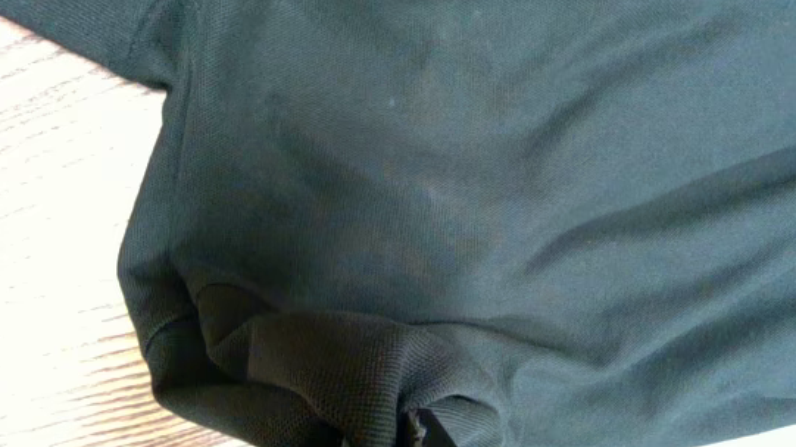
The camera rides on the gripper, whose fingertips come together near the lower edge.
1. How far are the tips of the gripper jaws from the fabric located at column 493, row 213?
11.5 cm
